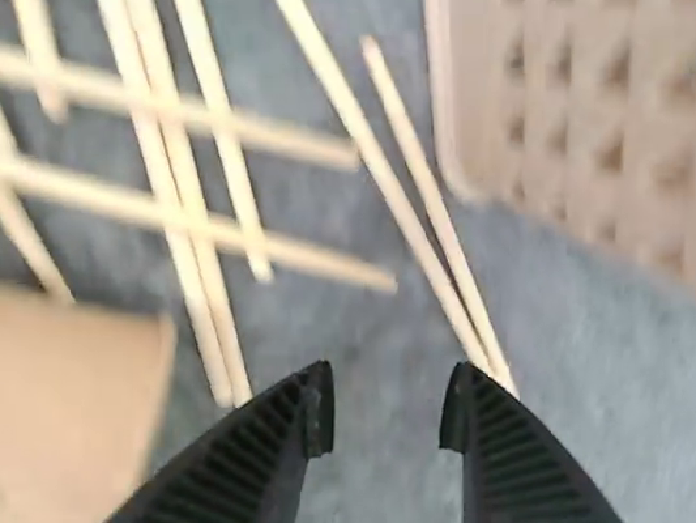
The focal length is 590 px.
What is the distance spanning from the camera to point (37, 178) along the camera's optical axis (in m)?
0.139

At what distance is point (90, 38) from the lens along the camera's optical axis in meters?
0.136

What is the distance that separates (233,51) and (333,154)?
0.125 feet

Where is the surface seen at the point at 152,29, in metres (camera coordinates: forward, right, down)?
(0.140, -0.045, -0.054)

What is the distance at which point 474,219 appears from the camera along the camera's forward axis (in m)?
0.202

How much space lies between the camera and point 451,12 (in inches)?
6.18

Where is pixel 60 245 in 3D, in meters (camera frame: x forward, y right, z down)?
(0.148, -0.071, -0.004)

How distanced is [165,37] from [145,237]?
4.9cm

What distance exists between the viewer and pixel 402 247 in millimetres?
195

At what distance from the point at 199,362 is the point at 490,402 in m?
0.094

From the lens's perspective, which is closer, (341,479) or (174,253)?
(174,253)

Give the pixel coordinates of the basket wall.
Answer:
[624,126]

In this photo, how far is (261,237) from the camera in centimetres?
17.0

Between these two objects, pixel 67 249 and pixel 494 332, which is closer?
pixel 67 249

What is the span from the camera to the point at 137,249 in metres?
0.157

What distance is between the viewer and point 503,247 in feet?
0.698
